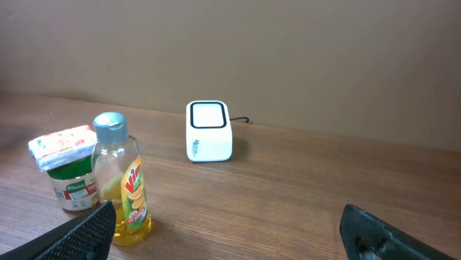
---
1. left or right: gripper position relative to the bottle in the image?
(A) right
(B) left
(A)
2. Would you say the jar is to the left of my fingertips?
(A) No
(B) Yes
(B)
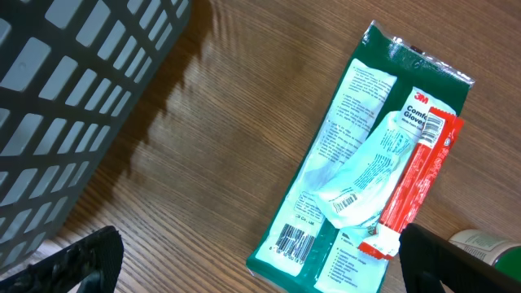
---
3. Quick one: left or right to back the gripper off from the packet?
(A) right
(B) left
(B)
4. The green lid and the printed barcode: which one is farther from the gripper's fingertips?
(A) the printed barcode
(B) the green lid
(B)
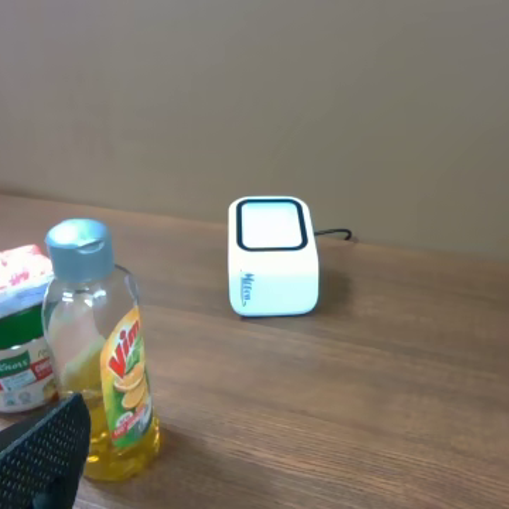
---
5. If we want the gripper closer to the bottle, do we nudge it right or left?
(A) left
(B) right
(A)
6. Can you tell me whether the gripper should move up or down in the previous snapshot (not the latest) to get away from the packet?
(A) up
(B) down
(A)
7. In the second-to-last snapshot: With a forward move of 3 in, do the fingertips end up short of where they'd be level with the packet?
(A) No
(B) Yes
(B)
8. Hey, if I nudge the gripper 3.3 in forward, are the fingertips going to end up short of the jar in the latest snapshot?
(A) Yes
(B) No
(A)
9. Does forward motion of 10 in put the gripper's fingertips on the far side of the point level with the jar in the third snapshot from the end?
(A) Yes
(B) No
(A)
